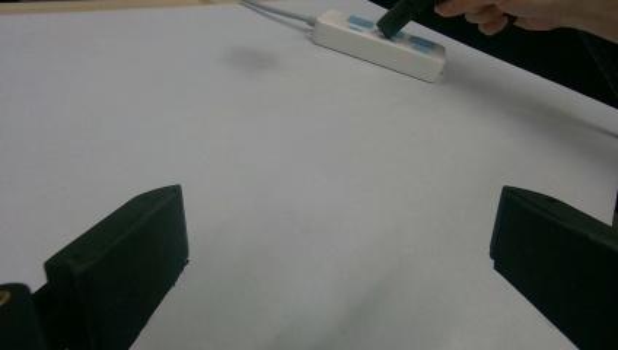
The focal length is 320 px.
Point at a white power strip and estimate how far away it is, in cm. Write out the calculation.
Position in the image: (410, 54)
Edges: (314, 23), (443, 66)
Size in the image = sqrt((443 - 314)^2 + (66 - 23)^2) = 136 px
Actual size ≈ 16.3 cm
Depth = focal length * actual size / size in the image = 320 * 16.3 / 136 = 38.4 cm
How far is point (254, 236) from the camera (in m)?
0.178
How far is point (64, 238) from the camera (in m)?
0.156
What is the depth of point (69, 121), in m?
0.215
